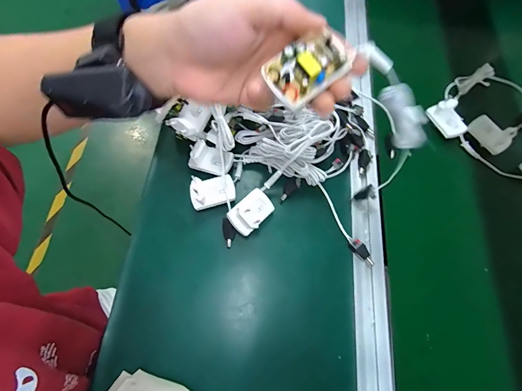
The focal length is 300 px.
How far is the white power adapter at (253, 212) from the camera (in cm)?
39.4
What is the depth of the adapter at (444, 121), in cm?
47.5
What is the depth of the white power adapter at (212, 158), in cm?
43.1
